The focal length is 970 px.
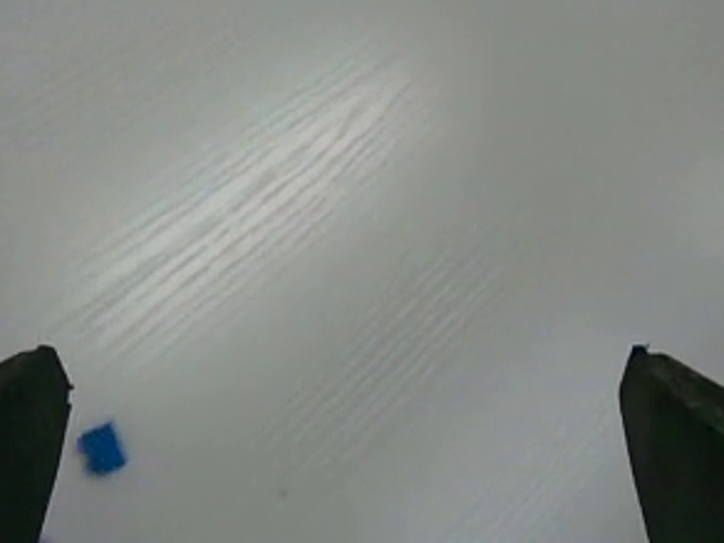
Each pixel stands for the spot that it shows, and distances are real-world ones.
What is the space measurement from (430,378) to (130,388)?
116mm

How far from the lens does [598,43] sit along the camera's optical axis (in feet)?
1.48

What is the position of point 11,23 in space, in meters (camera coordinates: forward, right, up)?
(0.351, -0.126, 0.090)

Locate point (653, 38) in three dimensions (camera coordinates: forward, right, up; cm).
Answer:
(46.5, 14.1, 11.3)

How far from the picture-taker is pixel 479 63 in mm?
424

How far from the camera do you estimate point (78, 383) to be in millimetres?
335

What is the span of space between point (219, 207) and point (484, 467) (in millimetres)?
145

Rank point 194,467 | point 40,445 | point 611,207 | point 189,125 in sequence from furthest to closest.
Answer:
point 611,207
point 189,125
point 194,467
point 40,445

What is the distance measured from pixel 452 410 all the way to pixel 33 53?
20.7cm

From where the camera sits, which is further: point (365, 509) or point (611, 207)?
point (611, 207)

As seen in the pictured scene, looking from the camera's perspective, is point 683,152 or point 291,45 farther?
point 683,152

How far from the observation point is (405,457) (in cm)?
37.4

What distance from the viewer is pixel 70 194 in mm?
347

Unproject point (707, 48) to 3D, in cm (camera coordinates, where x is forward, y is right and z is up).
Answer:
(47.7, 17.2, 11.1)

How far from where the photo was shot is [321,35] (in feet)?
1.30

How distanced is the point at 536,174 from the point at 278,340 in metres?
0.14

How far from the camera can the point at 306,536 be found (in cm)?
35.4

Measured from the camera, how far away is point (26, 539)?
5.37 inches

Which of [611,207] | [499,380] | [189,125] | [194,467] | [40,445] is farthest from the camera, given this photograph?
[611,207]

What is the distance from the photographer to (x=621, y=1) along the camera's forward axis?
462mm

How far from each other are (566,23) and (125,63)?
0.671ft

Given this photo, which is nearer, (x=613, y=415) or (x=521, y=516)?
(x=521, y=516)

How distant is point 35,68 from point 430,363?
185 millimetres
